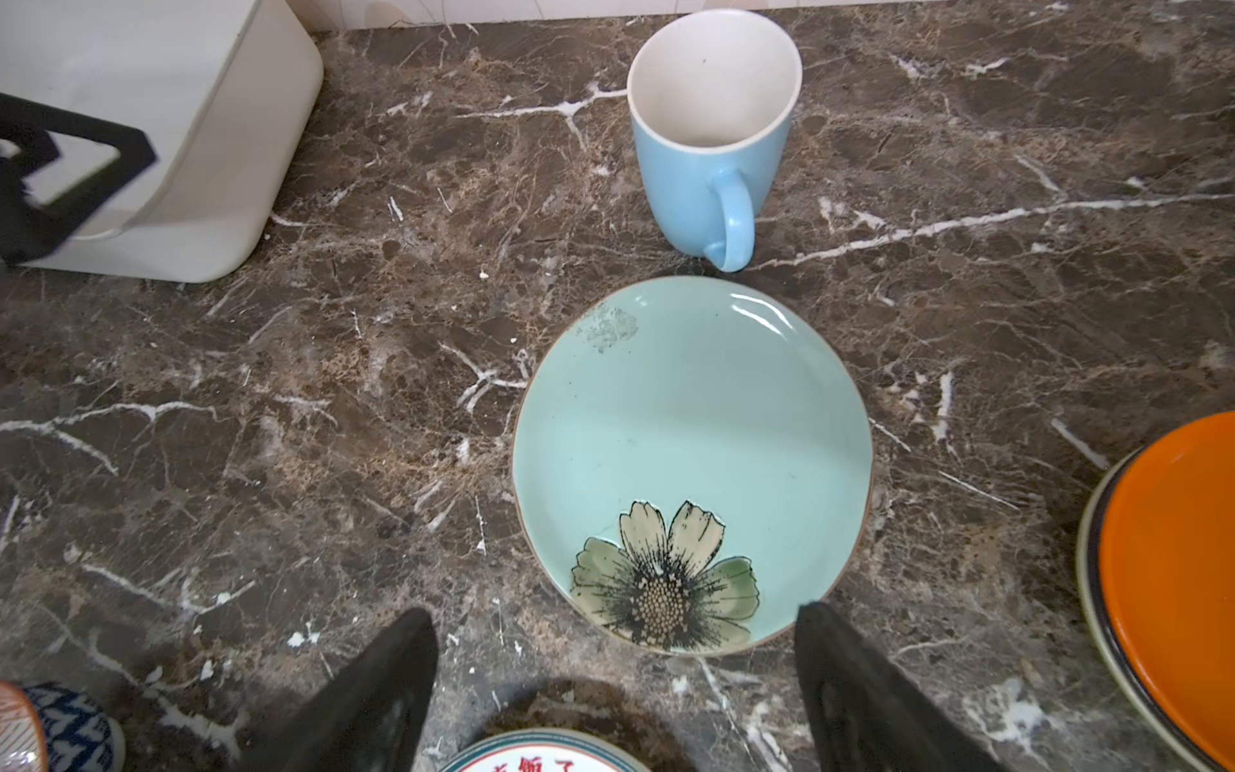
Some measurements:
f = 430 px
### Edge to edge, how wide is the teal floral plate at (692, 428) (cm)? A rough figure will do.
19 cm, roughly.

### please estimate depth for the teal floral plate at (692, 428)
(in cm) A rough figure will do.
It's 26 cm away.

